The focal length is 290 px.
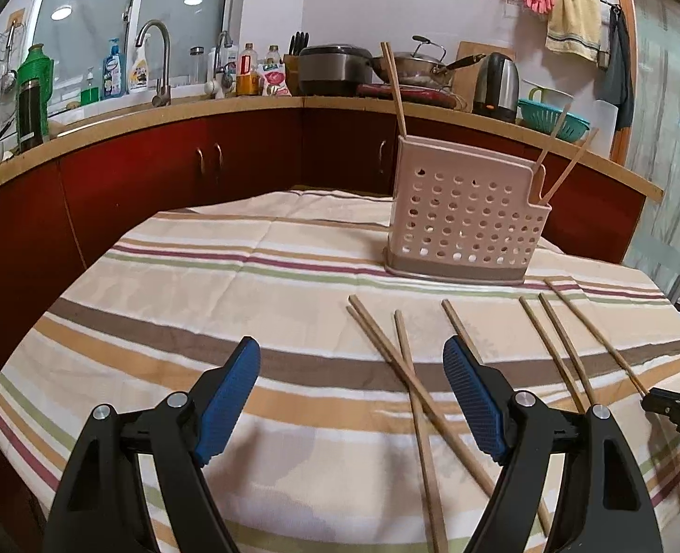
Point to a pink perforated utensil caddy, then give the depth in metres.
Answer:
(466, 219), 0.271 metres

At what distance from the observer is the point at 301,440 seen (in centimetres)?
16.2

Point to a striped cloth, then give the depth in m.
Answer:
(174, 292), 0.270 m

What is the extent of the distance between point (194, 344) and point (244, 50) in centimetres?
130.7

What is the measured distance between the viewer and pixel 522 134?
1.740ft

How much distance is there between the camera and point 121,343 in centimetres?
20.4

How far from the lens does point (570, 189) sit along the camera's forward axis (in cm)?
52.1

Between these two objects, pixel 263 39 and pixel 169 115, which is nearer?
pixel 169 115

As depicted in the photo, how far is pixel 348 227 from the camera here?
41.0 centimetres

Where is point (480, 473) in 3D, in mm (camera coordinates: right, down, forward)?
(88, 127, 137)

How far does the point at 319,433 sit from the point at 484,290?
9.38 inches

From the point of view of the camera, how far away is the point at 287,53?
104.3 cm

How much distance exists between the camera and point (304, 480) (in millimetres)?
139

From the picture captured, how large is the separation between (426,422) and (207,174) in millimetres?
754

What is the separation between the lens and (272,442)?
159 mm

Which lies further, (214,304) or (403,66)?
(403,66)

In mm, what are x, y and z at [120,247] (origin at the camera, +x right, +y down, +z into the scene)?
(-326, -39, 336)

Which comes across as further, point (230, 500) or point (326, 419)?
point (326, 419)

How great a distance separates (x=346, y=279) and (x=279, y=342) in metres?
0.11
